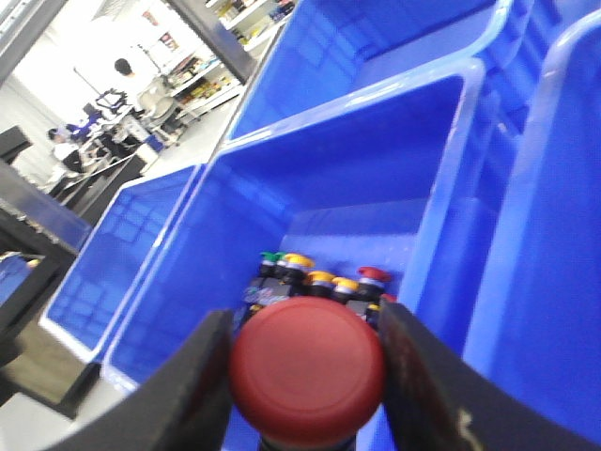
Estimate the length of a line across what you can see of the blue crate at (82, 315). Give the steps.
Physical span ≈ 32.3 cm
Opposite edges: (66, 346), (158, 177)
Span in pixels = sqrt((158 - 66)^2 + (346 - 177)^2) = 192 px
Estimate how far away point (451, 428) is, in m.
0.068
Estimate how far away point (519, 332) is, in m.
0.229
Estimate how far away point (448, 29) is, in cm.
70.5
